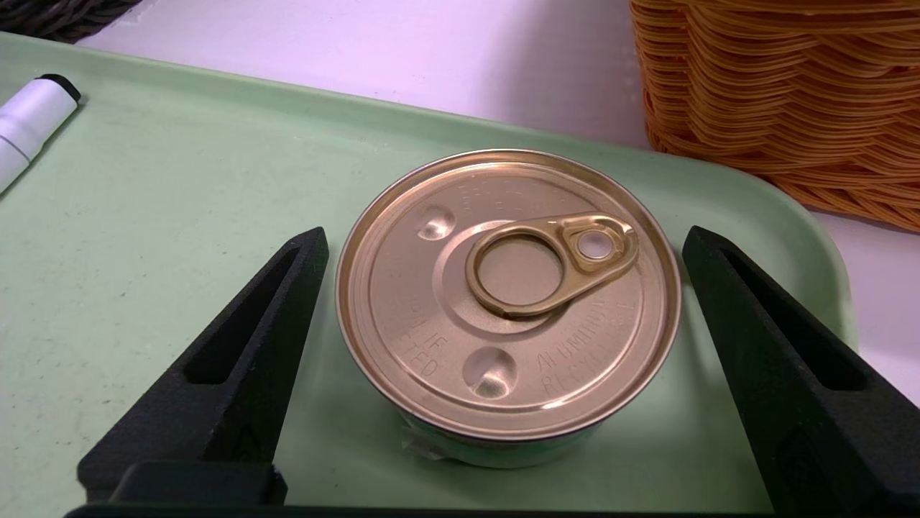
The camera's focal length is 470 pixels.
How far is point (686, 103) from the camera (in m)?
0.127
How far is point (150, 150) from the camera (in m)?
0.178
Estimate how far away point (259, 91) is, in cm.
18.3
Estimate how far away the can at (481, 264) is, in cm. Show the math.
True size: about 6.9 cm
Opposite edges: (405, 175), (610, 415)
Apparent size = sqrt((610 - 405)^2 + (415 - 175)^2) = 316 px
Distance = focal length * true size / apparent size = 470 * 6.9 / 316 = 10.3 cm
